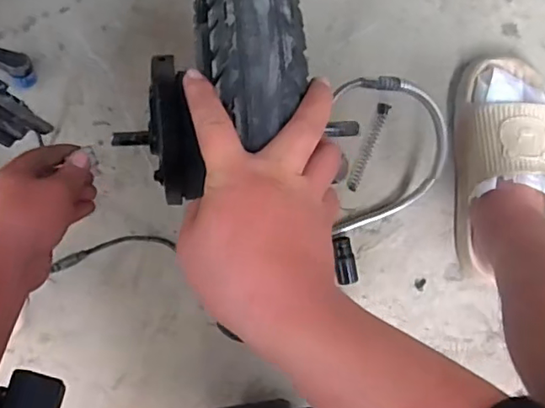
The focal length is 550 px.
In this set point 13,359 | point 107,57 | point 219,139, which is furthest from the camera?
point 13,359

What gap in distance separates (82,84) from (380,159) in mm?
402

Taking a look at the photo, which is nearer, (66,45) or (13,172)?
(13,172)

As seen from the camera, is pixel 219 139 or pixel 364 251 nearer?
pixel 219 139

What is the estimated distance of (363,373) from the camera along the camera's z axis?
24.6cm

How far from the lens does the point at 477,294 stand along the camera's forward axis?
0.73 metres

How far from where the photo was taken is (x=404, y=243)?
74.0cm

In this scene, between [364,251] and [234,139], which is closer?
[234,139]

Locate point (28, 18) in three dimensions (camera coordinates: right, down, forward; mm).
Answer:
(-321, -245, 712)

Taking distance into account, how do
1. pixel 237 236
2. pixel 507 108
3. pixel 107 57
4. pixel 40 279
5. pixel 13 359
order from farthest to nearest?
pixel 13 359
pixel 107 57
pixel 507 108
pixel 40 279
pixel 237 236

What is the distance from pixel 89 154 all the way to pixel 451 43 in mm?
468

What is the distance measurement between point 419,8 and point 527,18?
0.14m

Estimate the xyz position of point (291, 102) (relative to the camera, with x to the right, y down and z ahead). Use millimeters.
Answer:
(12, -64, 341)

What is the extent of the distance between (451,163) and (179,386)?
487 mm

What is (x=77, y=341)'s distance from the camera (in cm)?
77.7

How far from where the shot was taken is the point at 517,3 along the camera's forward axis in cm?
67.5

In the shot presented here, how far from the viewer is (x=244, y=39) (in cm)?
33.9

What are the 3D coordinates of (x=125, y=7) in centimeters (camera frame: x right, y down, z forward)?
(-19.1, -25.7, 70.7)

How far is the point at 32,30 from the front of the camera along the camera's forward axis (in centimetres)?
71.6

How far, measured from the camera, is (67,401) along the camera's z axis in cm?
79.3

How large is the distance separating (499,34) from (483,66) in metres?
0.05

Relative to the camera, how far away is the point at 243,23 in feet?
1.12

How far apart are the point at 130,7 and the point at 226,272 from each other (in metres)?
0.52
